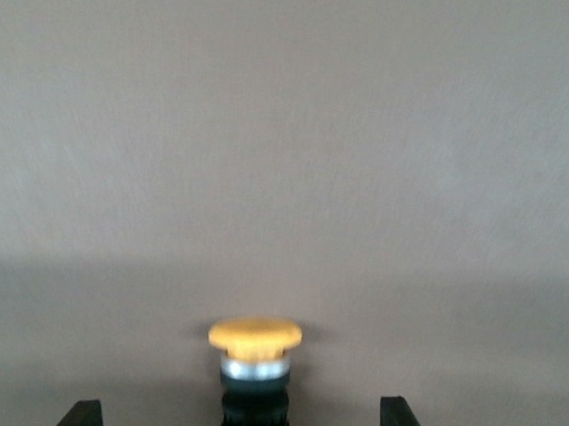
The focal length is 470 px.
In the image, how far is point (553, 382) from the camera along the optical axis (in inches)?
8.32

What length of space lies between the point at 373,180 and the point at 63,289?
0.495ft

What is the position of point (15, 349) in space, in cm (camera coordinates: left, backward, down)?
(12.6, -21.4, 6.4)

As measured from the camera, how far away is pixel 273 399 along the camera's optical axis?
7.56 inches

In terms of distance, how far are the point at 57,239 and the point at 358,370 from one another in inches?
5.97

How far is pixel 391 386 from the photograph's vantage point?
8.37 inches

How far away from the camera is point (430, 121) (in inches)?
8.53

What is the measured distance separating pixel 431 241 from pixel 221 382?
11.5cm

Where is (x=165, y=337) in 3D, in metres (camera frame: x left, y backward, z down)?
(0.055, -0.213, 0.057)

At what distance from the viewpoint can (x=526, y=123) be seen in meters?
0.22

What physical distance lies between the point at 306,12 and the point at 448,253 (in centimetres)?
12.7

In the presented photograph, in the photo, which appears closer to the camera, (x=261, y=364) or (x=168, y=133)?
(x=261, y=364)

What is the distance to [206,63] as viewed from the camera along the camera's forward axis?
0.22 metres

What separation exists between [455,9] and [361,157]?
8.0 centimetres

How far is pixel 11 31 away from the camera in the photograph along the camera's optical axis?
22.0 cm

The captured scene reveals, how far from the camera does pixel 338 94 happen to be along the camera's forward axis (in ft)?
0.71

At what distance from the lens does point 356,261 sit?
0.21m

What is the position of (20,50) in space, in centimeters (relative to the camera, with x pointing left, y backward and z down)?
(12.3, -21.9, -7.6)

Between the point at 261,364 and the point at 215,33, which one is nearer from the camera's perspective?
the point at 261,364

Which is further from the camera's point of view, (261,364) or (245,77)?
(245,77)

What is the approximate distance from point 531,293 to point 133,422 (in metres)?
0.19
